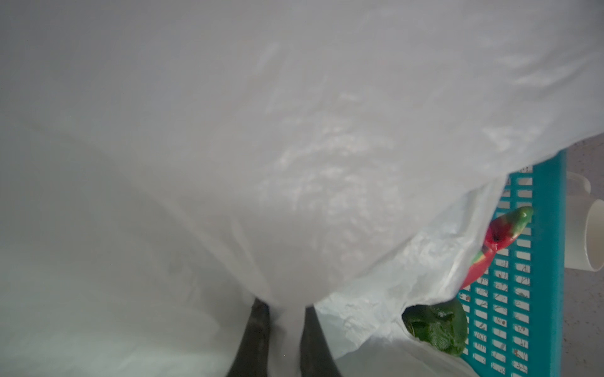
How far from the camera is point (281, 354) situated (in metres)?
0.078

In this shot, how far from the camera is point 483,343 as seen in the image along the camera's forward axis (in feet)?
0.674

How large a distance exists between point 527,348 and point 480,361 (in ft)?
0.144

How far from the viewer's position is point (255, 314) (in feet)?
0.264

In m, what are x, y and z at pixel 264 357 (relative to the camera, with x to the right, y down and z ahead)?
(-0.007, 0.050, 0.066)

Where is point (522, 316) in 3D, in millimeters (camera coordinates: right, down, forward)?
(207, 106, 183)

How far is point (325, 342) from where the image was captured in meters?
0.067

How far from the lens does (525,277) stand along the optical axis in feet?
0.597

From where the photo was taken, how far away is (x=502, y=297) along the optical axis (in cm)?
19.5

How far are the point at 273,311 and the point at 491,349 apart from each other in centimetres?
25.3

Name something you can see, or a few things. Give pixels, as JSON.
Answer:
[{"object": "plastic bag", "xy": [294, 130]}]

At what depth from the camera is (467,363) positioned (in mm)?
213

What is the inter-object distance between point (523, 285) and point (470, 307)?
0.174 feet

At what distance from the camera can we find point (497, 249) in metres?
0.189
